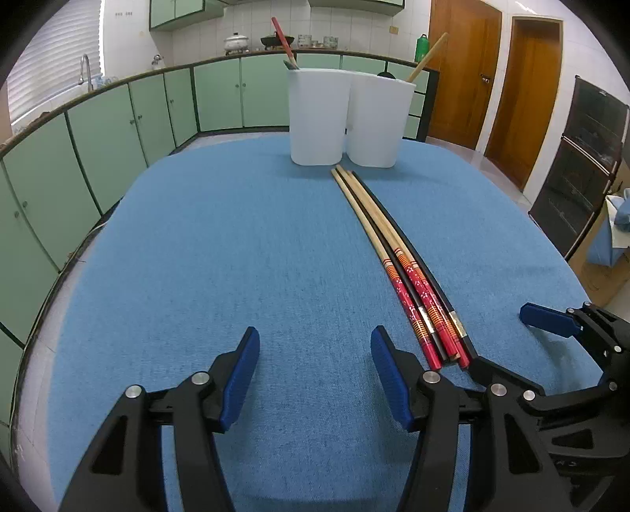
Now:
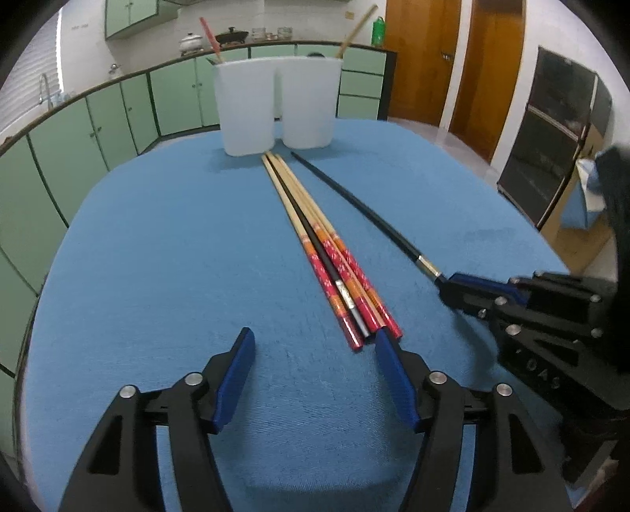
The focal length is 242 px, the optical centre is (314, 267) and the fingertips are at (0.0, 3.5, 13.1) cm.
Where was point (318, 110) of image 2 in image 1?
[388, 130]
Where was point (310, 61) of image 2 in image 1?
[386, 80]
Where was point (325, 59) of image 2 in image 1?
[399, 81]
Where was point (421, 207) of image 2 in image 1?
[481, 240]
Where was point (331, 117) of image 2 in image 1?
[399, 138]
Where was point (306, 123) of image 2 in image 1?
[375, 141]
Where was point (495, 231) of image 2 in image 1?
[538, 268]
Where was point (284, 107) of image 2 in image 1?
[355, 122]
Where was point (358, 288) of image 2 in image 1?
[440, 315]
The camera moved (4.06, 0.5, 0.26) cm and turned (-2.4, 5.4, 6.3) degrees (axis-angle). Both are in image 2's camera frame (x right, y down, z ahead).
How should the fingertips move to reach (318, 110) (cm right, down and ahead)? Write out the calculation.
In image 1: (388, 130)
Lens distortion: too large to triangulate
Estimated depth ~ 24.0 cm
Right of the camera ~ 0.5 cm
Down from the camera ~ -18.3 cm
From the fingertips = (right, down, depth) - fingertips = (0.5, -18.3, 24.0) - (0.0, 3.5, 13.1) = (0.5, -21.8, 10.9) cm
Between the fingers? no
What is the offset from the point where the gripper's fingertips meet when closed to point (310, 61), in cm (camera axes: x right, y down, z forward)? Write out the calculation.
In image 1: (386, 80)
Lens distortion: too large to triangulate
Estimated depth ~ 18.5 cm
Right of the camera ~ -0.4 cm
Down from the camera ~ -21.7 cm
From the fingertips = (right, down, depth) - fingertips = (-0.4, -21.7, 18.5) - (0.0, 3.5, 13.1) = (-0.4, -25.2, 5.4) cm
Between the fingers? no
